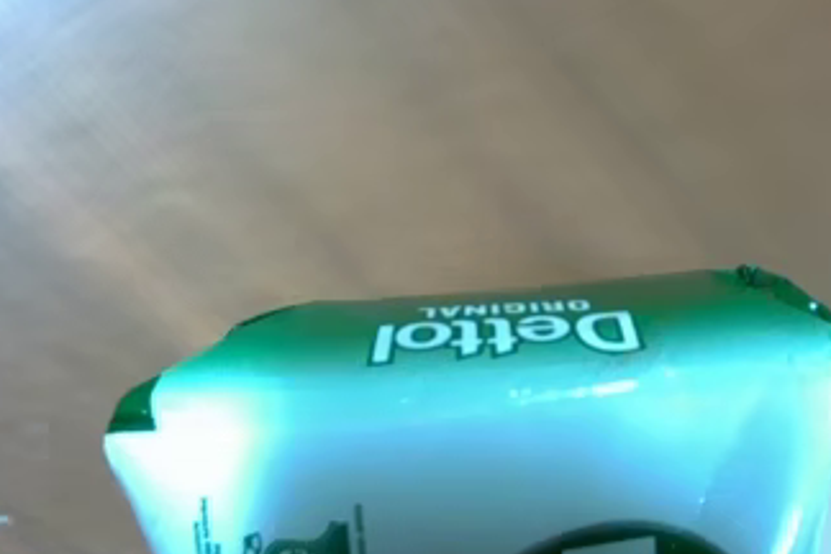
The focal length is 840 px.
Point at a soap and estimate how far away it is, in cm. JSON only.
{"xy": [491, 527], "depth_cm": 6.0}
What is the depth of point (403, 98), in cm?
24.9
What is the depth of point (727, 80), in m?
0.292
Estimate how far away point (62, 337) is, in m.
0.220
